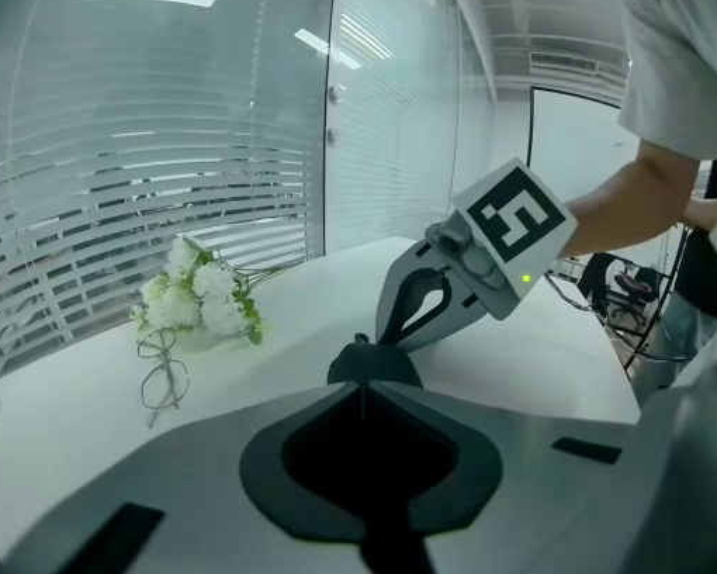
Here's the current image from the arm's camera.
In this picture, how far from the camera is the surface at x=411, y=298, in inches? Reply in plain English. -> About 8.7 inches from the camera.
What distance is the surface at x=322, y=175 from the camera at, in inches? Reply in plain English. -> I'd estimate 17.3 inches.
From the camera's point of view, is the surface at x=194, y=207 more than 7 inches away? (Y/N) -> Y
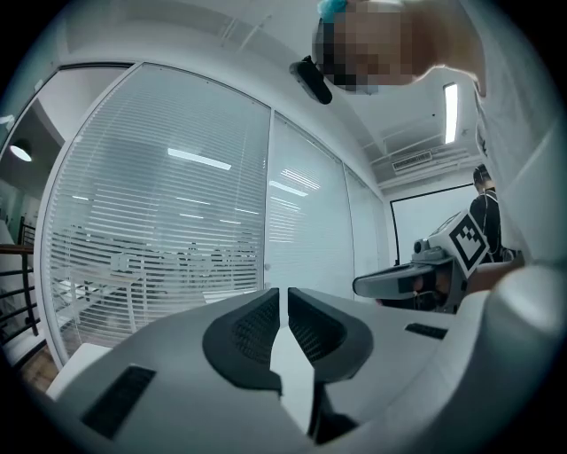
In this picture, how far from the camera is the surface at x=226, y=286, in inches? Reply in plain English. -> About 20.6 inches from the camera.
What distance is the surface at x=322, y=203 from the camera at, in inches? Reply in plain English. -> I'd estimate 41.4 inches.
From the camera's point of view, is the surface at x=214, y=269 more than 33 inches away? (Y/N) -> N
